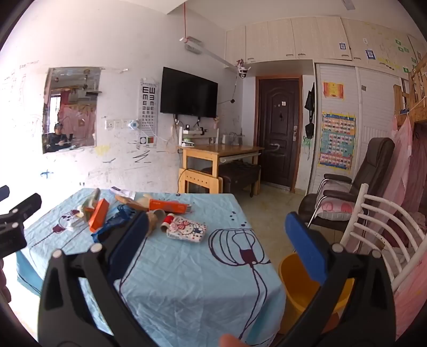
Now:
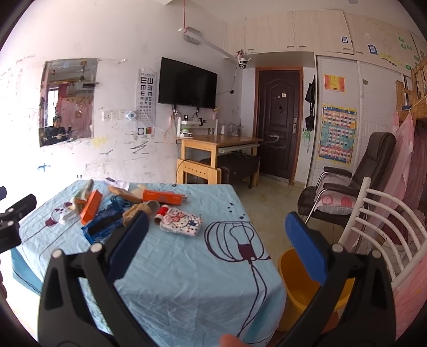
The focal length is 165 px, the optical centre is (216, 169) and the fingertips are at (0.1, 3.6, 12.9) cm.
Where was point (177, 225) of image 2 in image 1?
[183, 232]
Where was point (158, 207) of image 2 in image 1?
[164, 215]
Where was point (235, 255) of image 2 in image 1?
[237, 260]
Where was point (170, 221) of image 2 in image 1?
[176, 229]
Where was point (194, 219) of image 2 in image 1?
[198, 227]
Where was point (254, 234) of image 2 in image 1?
[256, 240]
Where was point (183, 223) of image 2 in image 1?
[188, 230]
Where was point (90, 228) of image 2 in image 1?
[99, 235]
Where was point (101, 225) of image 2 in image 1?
[110, 232]
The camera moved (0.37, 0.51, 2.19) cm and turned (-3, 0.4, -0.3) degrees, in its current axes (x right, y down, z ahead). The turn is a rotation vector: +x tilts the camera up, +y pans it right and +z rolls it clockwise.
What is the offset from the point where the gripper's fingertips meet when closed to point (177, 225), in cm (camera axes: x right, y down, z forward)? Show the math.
In image 1: (183, 232)
Lens distortion: small
Corrected for the turn = (183, 232) rotated by (3, -0.4, 0.3) degrees = (182, 222)
Shift in x = 182 − 177 = 5 px, too small to triangulate
Depth ≈ 28.8 cm
Right of the camera ≈ -7.2 cm
Down from the camera ≈ 10.4 cm
From the fingertips = (right, down, depth) − fingertips = (-7.2, 10.4, 28.8) − (0.1, 3.6, 12.9) = (-7.3, 6.8, 15.9) cm
Between the fingers? no
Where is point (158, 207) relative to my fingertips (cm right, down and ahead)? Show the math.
In image 1: (164, 215)
Lens distortion: small
Corrected for the turn = (164, 215) rotated by (3, -0.4, 0.3) degrees = (163, 206)
Shift in x = 163 − 158 = 5 px, too small to triangulate
Depth ≈ 35.0 cm
Right of the camera ≈ -13.1 cm
Down from the camera ≈ 8.6 cm
From the fingertips = (right, down, depth) − fingertips = (-13.1, 8.6, 35.0) − (0.1, 3.6, 12.9) = (-13.2, 5.0, 22.1) cm
Between the fingers? no
